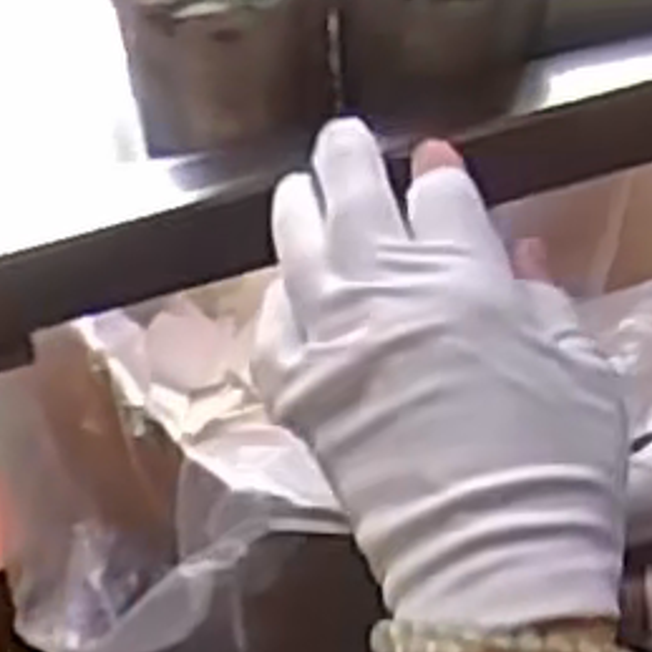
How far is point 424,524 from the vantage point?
1.333 feet

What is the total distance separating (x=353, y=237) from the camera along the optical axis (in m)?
0.457

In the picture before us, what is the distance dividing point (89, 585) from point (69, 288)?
47.1cm

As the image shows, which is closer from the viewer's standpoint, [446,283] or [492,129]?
[446,283]

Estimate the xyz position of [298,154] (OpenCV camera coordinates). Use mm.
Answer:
(-11, -70, 631)

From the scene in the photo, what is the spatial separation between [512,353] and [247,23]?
8.77 inches

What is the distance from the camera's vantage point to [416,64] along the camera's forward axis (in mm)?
629

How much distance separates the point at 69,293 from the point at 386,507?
0.783ft

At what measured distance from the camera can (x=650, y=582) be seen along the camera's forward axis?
0.479 metres

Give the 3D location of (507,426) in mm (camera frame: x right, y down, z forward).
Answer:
(47, 26, 410)

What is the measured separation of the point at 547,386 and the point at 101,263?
24.3 centimetres

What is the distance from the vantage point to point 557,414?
41.8 cm

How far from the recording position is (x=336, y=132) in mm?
488

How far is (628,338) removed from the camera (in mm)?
1044

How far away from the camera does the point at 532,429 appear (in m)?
0.412

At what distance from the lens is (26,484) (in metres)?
1.082

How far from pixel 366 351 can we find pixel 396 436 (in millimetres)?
27

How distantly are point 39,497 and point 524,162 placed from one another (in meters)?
0.566

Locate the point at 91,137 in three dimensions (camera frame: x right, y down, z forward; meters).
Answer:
(-0.128, -0.103, 0.850)
